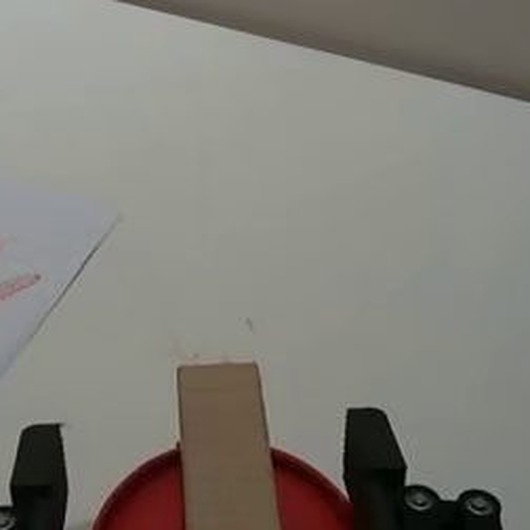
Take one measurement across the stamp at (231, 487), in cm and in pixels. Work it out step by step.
Real size ~ 1.6 cm
Edges: (183, 492), (273, 484)
Size in pixels = sqrt((273 - 183)**2 + (492 - 484)**2) = 90 px
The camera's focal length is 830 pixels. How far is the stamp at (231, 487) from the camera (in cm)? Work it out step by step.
Depth = focal length * real size / size in pixels = 830 * 1.6 / 90 = 14.8 cm
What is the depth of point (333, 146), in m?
0.310
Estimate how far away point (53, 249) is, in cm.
26.7
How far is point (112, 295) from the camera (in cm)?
25.4
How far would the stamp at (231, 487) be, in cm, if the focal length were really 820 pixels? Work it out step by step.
Depth = focal length * real size / size in pixels = 820 * 1.6 / 90 = 14.6 cm
